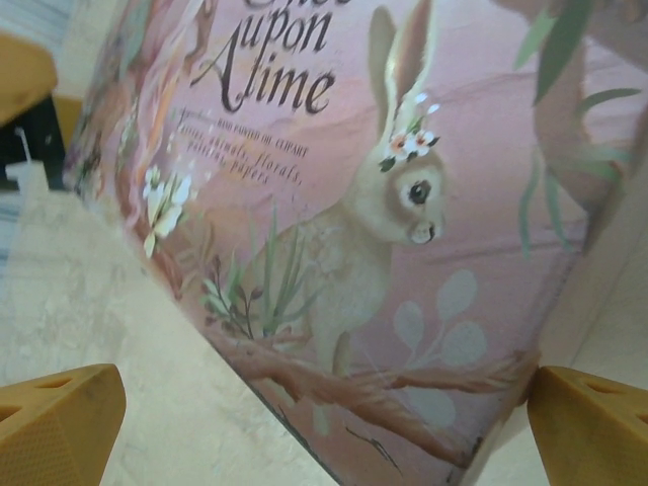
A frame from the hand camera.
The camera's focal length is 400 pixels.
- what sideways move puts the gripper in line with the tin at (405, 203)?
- right by 1.5cm
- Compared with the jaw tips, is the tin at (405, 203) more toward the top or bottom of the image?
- top
